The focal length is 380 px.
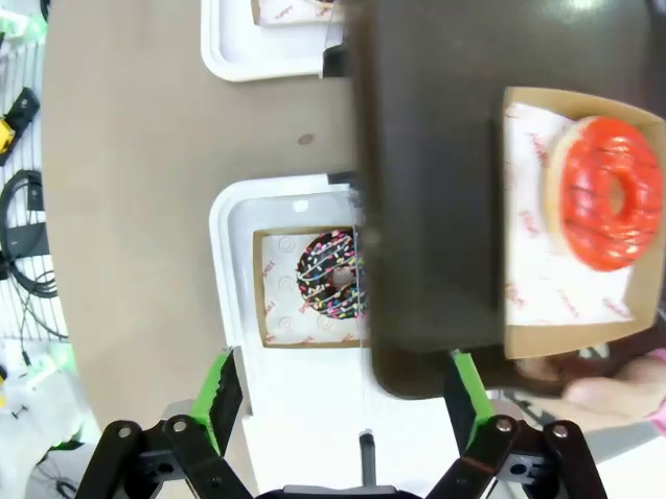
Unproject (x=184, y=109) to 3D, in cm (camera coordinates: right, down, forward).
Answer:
(-16.6, -15.8, 38.2)

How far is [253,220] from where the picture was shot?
1.300ft

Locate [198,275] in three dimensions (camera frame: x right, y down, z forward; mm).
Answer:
(-156, 29, 417)

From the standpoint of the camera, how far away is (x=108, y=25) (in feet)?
1.17

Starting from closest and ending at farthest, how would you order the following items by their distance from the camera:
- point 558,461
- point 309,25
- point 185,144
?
1. point 558,461
2. point 309,25
3. point 185,144

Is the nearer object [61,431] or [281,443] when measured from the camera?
[281,443]

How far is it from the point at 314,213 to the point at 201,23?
0.25 m

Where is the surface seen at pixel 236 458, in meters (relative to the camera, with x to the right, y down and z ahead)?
(-0.137, 0.297, 0.467)

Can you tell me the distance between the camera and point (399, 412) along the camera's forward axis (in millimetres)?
452

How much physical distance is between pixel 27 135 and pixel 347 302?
65.0 centimetres

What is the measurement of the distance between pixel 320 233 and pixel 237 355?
181 mm

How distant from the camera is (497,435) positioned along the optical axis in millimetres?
91

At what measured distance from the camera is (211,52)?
0.35 m

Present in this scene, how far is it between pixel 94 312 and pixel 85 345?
2.26 inches

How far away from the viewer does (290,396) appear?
1.447 ft

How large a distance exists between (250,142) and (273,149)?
2.7cm

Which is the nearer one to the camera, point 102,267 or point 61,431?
point 102,267

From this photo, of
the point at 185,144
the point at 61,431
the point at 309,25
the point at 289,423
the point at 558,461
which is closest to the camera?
the point at 558,461

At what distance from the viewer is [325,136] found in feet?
1.29

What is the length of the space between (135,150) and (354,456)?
0.48 m

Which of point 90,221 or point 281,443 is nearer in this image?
point 90,221

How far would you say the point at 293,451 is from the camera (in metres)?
0.46

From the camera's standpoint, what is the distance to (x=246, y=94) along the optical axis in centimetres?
38.1
